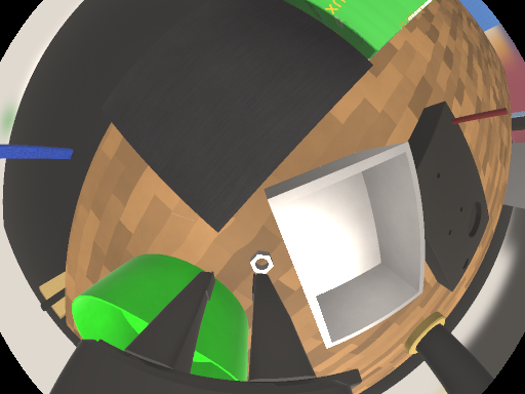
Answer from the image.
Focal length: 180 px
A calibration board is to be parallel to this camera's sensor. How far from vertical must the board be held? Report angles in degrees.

around 83 degrees

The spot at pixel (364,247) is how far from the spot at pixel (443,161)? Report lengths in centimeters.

around 11.1 centimetres

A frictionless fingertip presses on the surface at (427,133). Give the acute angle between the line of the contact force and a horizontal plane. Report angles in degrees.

around 1 degree

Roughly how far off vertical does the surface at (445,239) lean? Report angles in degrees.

around 89 degrees

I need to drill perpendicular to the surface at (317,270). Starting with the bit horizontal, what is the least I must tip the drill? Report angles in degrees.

around 90 degrees

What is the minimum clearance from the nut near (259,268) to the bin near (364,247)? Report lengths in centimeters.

around 1.5 centimetres

